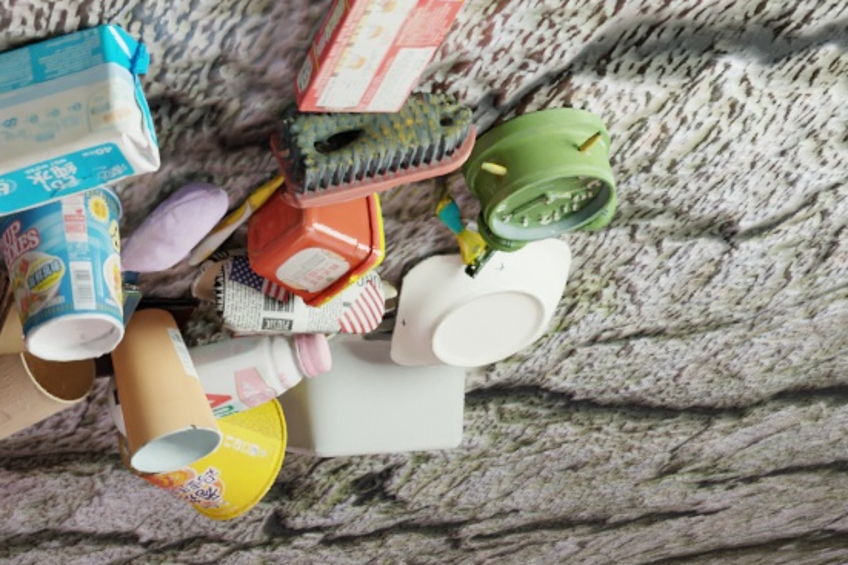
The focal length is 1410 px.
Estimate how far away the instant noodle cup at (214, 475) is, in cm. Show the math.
Opposite edges: (159, 488), (278, 401)
True size across the view ≈ 14.0 cm
Size in the image = sqrt((278 - 159)^2 + (488 - 401)^2) = 147 px
Distance = focal length * true size / size in the image = 1410 * 14.0 / 147 = 134.3 cm
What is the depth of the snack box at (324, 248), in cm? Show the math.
Opposite edges: (247, 248), (384, 248)
True size across the view ≈ 10.6 cm
Size in the image = 384 - 247 = 137 px
Distance = focal length * true size / size in the image = 1410 * 10.6 / 137 = 109.1 cm
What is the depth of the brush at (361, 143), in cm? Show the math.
Opposite edges: (272, 155), (476, 130)
True size across the view ≈ 14.6 cm
Size in the image = sqrt((476 - 272)^2 + (155 - 130)^2) = 206 px
Distance = focal length * true size / size in the image = 1410 * 14.6 / 206 = 99.9 cm
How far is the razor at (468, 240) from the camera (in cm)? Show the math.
Opposite edges: (445, 196), (481, 267)
True size across the view ≈ 6.6 cm
Size in the image = sqrt((481 - 445)^2 + (267 - 196)^2) = 80 px
Distance = focal length * true size / size in the image = 1410 * 6.6 / 80 = 116.3 cm
